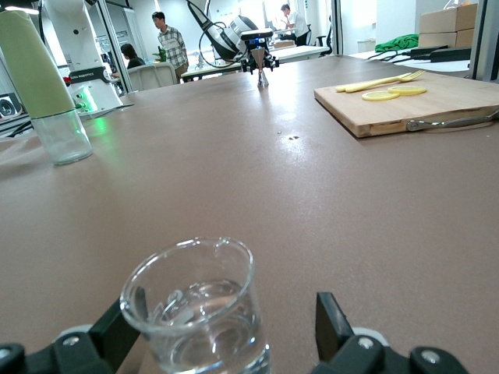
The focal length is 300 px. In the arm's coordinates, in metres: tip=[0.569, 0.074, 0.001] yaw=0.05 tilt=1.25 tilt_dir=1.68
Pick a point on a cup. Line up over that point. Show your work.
Cup: at (189, 298)
Going straight down, the gripper lands at: (231, 298)
Error right in the image ≈ -0.021 m
Error up in the image ≈ -0.002 m
Image right, in the arm's axes = (cos(yaw), sin(yaw)) = (cos(0.05), sin(0.05)) = (0.999, 0.050)
Image up, in the arm's axes = (-sin(yaw), cos(yaw)) = (-0.050, 0.999)
Move = error right × image right + error up × image up = -0.021 × (0.999, 0.050) + (-0.002) × (-0.050, 0.999) = (-0.021, -0.003) m
New position = tip + move = (0.569, 0.074) + (-0.021, -0.003) = (0.548, 0.071) m
Distance to move = √((-0.021)² + (-0.003)²) = 0.021 m
Lined up already (within 0.02 m)? 0.021 ≥ 0.02, so no
